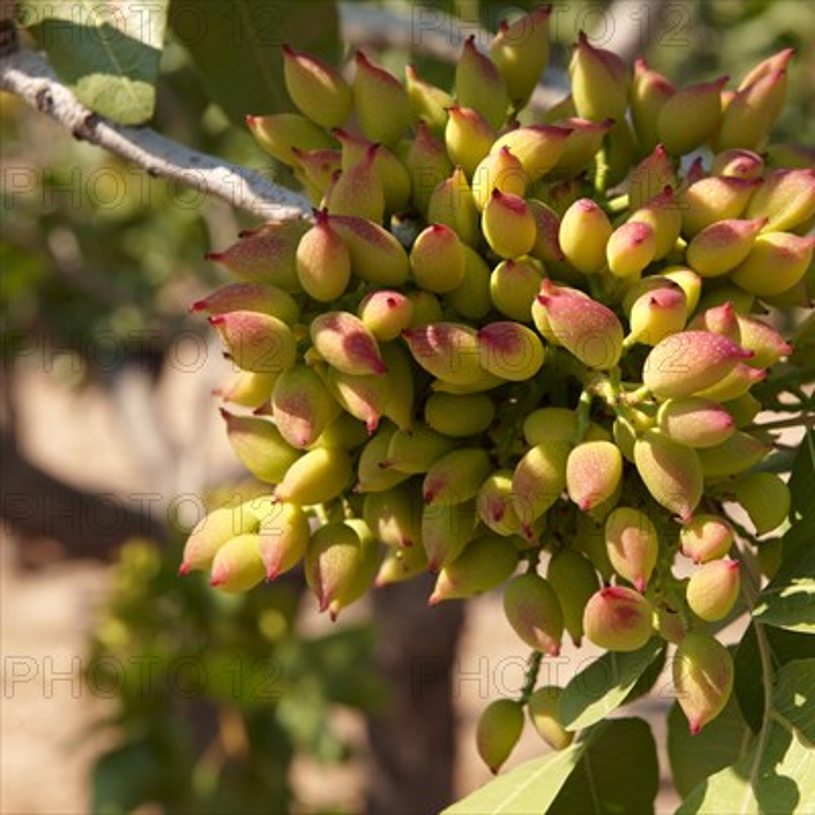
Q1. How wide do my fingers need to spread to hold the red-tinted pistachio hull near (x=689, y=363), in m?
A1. 0.013 meters

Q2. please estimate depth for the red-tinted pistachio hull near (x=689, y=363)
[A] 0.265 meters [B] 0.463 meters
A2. [B] 0.463 meters

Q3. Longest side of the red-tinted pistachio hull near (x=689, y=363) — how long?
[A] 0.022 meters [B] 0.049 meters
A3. [A] 0.022 meters

